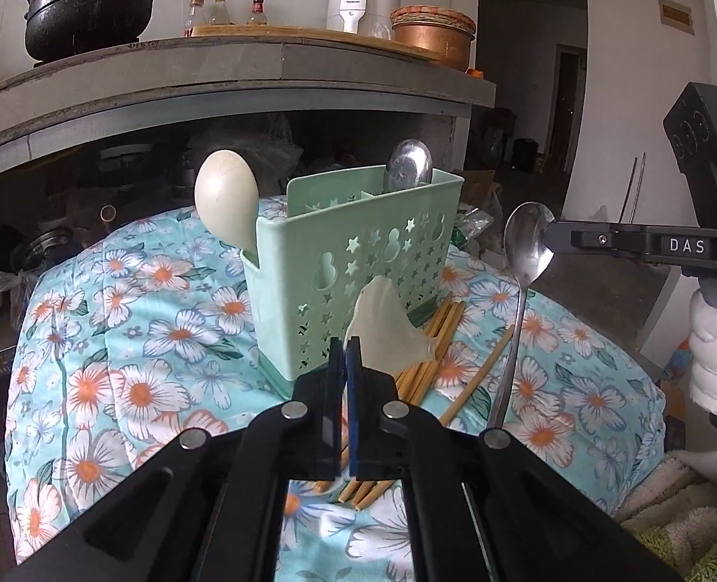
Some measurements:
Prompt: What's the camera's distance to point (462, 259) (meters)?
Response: 0.41 m

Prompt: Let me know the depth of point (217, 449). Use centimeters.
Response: 7 cm

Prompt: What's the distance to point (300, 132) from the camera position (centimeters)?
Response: 97 cm

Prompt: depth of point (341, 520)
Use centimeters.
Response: 15 cm

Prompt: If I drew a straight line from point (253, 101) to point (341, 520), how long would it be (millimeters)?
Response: 514 mm

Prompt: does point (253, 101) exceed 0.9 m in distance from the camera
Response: Nope

